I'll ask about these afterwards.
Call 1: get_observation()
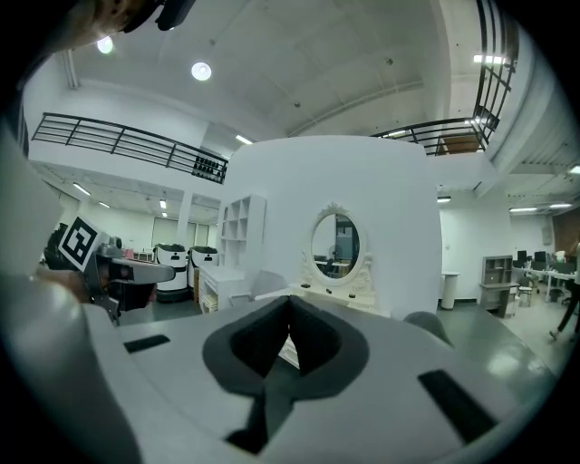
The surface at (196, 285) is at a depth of 2.1m.
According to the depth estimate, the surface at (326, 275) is 1.1m from the camera.
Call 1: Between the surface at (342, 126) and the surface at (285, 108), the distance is 2.2m.
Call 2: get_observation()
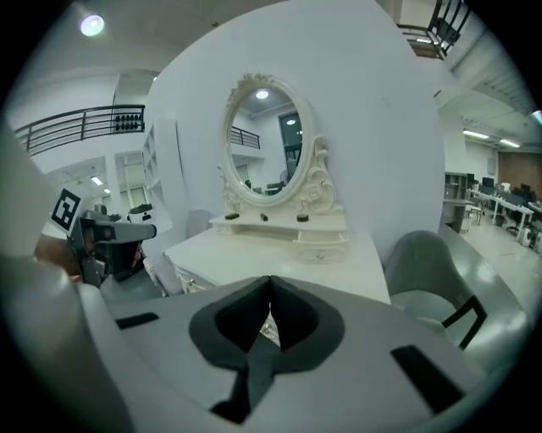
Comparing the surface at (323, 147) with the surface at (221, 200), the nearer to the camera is the surface at (323, 147).
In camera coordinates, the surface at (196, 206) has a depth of 1.1m.
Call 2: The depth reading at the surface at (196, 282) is 0.5m.
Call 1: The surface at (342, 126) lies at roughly 4.2m from the camera.
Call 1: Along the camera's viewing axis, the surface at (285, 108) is 3.9m out.
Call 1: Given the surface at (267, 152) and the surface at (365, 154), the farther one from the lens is the surface at (267, 152).
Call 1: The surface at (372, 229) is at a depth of 1.0m.
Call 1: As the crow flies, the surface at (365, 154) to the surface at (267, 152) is 1.7m.
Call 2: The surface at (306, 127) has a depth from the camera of 0.4m.
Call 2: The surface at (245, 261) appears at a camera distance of 0.5m.
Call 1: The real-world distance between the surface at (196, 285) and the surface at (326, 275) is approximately 2.3m.
